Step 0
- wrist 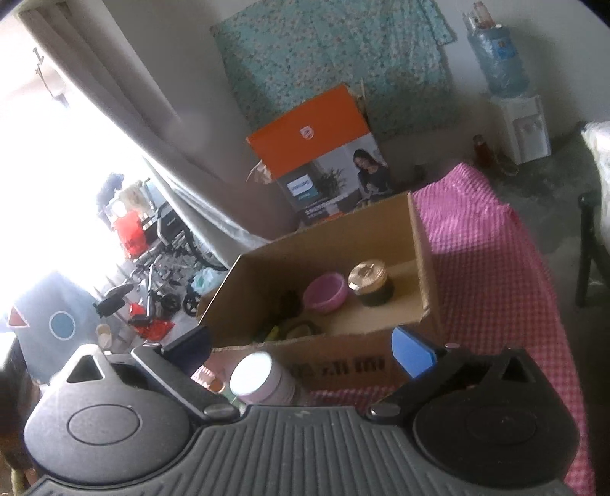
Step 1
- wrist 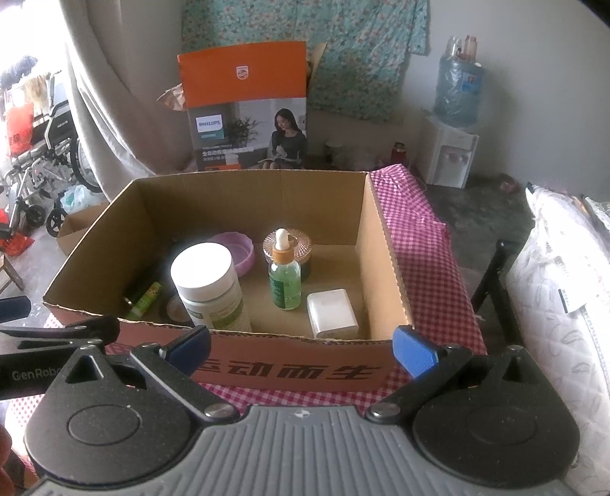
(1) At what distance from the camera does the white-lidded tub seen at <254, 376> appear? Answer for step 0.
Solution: The depth is 23.5 centimeters.
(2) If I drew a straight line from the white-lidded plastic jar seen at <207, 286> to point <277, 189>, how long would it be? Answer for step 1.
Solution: Straight line: 16.5 centimeters.
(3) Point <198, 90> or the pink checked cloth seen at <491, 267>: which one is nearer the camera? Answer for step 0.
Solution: It's the pink checked cloth seen at <491, 267>.
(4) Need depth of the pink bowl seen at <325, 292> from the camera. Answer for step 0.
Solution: It's roughly 41.9 centimeters from the lens.
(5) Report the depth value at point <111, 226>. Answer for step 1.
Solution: Its depth is about 26.3 centimeters.
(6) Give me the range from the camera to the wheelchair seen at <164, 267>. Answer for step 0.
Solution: Maybe 156.4 centimeters.
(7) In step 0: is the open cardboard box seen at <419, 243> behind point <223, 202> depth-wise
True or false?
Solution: false
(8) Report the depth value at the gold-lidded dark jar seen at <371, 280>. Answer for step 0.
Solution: Roughly 34.4 centimeters.
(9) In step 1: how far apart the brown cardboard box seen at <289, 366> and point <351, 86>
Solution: Looks like 146.7 centimeters.
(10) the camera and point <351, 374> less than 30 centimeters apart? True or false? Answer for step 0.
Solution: true
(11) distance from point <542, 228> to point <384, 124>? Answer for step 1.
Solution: About 118.9 centimeters.
